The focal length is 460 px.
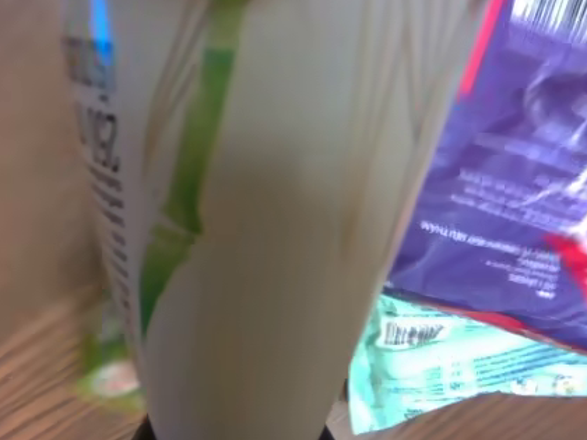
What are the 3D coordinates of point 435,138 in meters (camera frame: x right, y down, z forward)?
(0.048, -0.028, 0.163)

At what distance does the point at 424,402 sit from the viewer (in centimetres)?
22.2

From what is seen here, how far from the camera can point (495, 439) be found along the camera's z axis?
0.273 metres

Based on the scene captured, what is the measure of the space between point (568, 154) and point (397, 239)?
6.0 cm

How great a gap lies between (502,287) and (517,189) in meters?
0.035

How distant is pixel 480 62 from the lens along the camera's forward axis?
158 mm

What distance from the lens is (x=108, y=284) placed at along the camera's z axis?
19.4 cm

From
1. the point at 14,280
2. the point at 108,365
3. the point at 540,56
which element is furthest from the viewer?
the point at 108,365

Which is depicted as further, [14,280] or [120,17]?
[14,280]

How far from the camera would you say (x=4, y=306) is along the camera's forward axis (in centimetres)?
18.5

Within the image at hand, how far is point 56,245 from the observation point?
18.4cm

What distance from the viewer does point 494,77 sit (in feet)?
0.520

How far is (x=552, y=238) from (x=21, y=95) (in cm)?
20.1

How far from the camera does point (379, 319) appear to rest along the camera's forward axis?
0.211 meters

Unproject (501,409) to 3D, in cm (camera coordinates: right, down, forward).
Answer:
(11.4, 10.6, 26.7)

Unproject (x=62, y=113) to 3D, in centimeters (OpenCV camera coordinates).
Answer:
(-9.2, -4.3, 17.1)

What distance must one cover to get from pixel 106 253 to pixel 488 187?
0.151m

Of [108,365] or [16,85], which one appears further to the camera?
[108,365]

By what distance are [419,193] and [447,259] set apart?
26mm

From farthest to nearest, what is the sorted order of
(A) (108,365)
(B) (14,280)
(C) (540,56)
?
(A) (108,365) → (B) (14,280) → (C) (540,56)

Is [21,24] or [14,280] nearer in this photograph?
[21,24]

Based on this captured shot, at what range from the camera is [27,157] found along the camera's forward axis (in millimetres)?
172

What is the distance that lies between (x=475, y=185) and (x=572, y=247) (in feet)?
0.125
